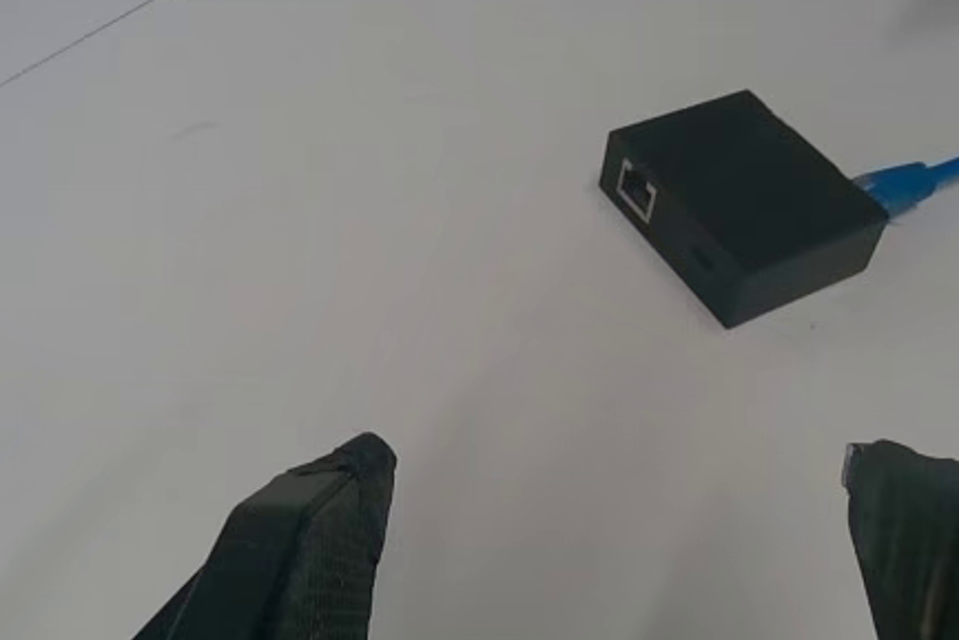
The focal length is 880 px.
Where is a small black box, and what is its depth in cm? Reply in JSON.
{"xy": [749, 213], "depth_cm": 20.1}
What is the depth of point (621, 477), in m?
0.175
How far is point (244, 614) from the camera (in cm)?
6.7
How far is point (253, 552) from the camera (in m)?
0.073
